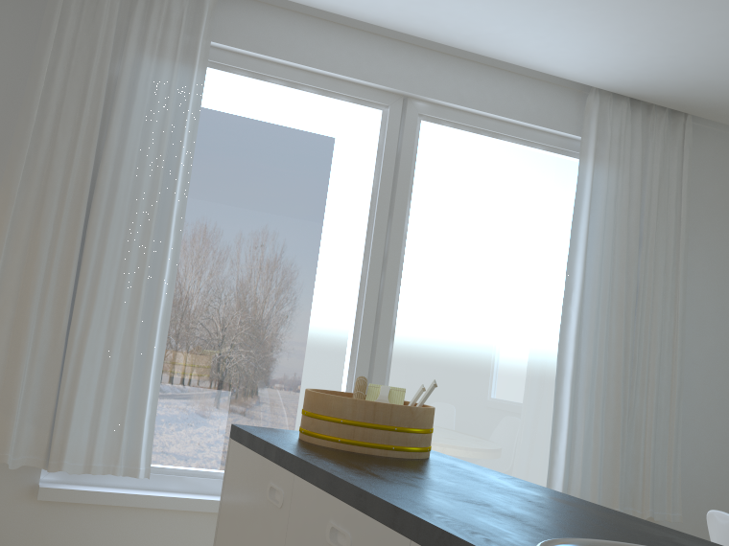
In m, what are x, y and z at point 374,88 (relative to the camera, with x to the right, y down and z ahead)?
(0.05, -0.88, 4.00)

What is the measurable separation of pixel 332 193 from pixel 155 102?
926 millimetres

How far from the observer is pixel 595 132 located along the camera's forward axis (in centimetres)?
434

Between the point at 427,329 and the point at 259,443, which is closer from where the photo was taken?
the point at 259,443

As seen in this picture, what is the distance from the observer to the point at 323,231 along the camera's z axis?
12.8 ft

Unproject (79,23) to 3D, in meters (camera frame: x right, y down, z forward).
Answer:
(-1.17, -1.02, 3.36)

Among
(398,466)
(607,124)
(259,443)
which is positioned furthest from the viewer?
(607,124)

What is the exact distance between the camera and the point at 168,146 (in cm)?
351

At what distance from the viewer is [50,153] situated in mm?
3287

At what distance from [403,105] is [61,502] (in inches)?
91.7

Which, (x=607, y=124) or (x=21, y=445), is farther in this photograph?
(x=607, y=124)

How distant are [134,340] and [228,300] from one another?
0.50 metres

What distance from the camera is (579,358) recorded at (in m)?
4.27

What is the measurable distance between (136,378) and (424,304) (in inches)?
55.8

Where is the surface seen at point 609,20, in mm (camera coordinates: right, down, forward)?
(1012, -1045, 3507)

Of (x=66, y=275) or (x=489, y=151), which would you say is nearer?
(x=66, y=275)

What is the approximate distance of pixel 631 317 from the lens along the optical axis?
14.2 feet

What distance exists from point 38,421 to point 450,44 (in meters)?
2.45

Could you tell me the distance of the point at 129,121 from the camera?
3384 millimetres

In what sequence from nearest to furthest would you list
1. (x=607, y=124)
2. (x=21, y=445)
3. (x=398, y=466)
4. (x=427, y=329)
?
(x=398, y=466)
(x=21, y=445)
(x=427, y=329)
(x=607, y=124)

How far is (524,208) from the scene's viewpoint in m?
4.34

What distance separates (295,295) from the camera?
384 cm

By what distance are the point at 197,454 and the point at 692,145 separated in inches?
119
